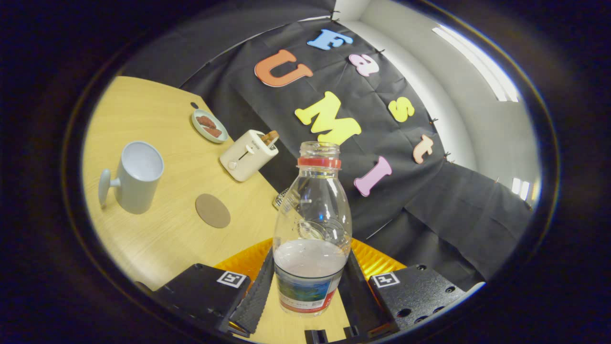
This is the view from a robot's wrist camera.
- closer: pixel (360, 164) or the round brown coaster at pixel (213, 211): round brown coaster at pixel (213, 211)
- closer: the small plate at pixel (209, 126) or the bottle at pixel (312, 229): bottle
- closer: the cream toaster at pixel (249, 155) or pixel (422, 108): cream toaster at pixel (249, 155)
